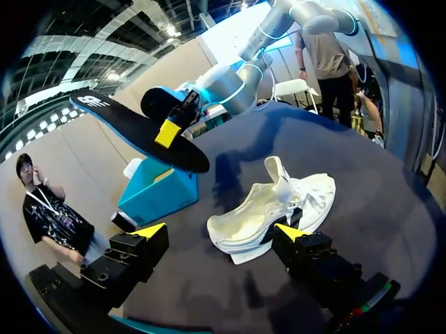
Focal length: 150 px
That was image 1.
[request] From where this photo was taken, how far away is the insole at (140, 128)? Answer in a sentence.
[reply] The photo places the insole at (140, 128) at a depth of 6.7 inches.
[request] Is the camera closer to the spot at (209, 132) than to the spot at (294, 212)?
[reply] no
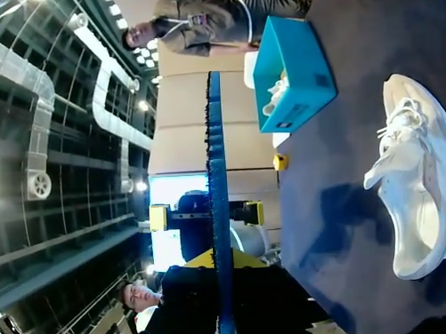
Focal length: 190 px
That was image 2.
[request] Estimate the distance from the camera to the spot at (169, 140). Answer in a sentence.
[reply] The distance between the lens and the spot at (169, 140) is 86.7 inches.
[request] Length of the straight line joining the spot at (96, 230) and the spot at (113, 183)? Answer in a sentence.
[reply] The spot at (113, 183) lies at a distance from the spot at (96, 230) of about 70.3 inches.
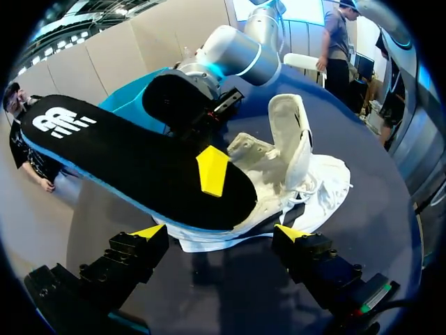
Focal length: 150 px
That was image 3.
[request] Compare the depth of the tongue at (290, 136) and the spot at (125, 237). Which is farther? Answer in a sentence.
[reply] When the tongue at (290, 136) and the spot at (125, 237) are compared by camera distance, the farther is the tongue at (290, 136).
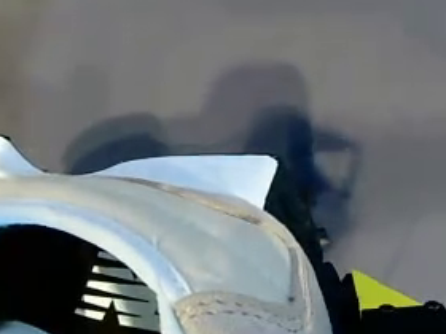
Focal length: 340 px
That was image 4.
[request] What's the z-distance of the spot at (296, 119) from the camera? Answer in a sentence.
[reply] Along the camera's viewing axis, the spot at (296, 119) is 14.3 inches out.
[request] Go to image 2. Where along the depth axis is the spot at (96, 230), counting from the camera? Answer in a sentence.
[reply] The spot at (96, 230) appears at a camera distance of 190.5 inches.
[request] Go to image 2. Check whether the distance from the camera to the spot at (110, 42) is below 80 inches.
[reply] no
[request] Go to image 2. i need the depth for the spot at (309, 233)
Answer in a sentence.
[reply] In camera coordinates, the spot at (309, 233) has a depth of 23.6 inches.
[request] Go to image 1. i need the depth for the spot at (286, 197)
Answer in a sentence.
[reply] The estimated depth of the spot at (286, 197) from the camera is 8.2 inches.
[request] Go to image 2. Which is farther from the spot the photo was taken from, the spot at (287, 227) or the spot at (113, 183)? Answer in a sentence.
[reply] Of the spot at (287, 227) and the spot at (113, 183), the one farther from the camera is the spot at (113, 183).
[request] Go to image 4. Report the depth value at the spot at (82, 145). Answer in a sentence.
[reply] The distance between the lens and the spot at (82, 145) is 16.1 inches.
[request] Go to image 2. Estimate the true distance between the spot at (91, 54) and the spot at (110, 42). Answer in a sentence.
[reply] A straight line from the spot at (91, 54) to the spot at (110, 42) would be 37.4 inches long.
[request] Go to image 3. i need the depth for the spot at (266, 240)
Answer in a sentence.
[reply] The photo places the spot at (266, 240) at a depth of 7.4 inches.
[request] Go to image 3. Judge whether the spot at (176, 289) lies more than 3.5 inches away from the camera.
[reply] yes
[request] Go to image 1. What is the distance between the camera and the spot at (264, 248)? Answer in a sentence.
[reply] The spot at (264, 248) sits 10.0 inches from the camera.
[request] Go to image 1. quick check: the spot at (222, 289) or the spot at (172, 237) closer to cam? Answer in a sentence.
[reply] Weighing the spot at (222, 289) against the spot at (172, 237) for camera distance, the nearer is the spot at (222, 289).
